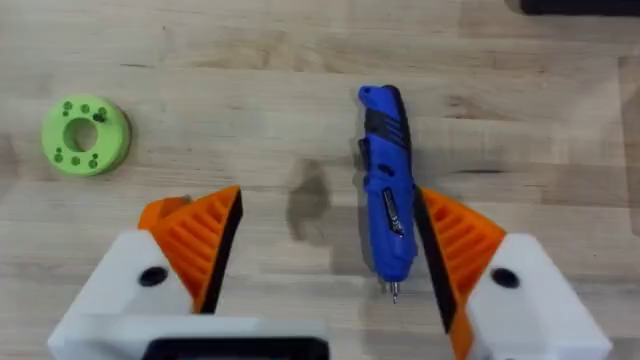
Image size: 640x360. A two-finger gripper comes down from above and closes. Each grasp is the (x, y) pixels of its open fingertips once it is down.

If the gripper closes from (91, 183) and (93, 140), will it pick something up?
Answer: Yes

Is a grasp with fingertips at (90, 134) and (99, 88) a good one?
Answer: Yes

